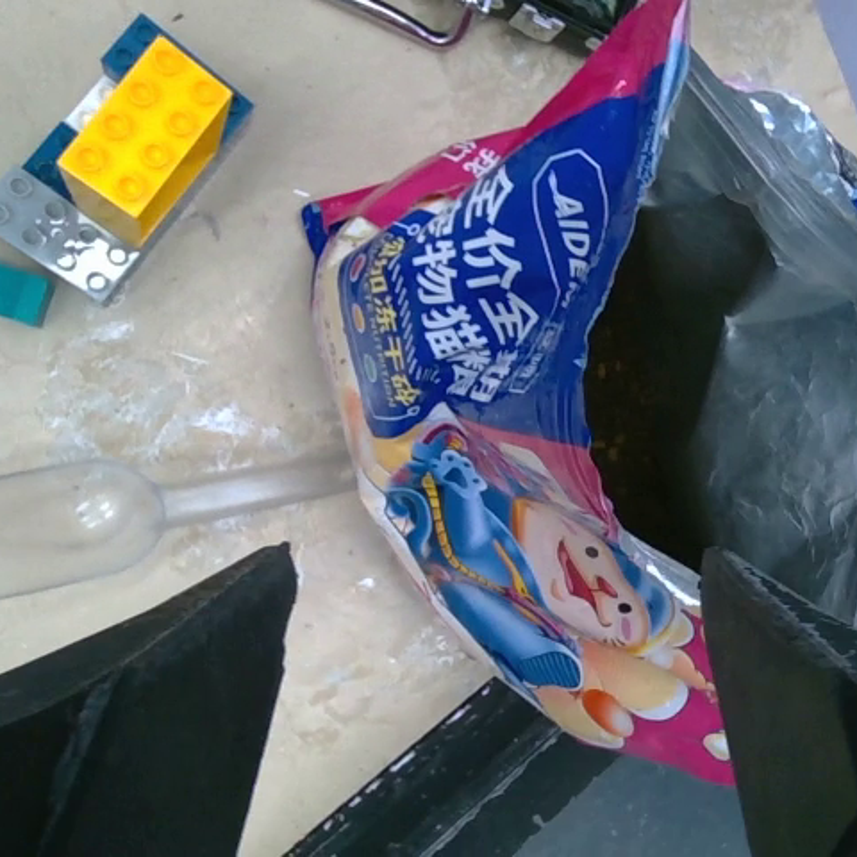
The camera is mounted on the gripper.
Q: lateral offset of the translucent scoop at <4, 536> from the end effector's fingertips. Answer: 27.0 centimeters to the left.
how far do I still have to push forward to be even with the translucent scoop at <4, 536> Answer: Around 14.4 centimeters.
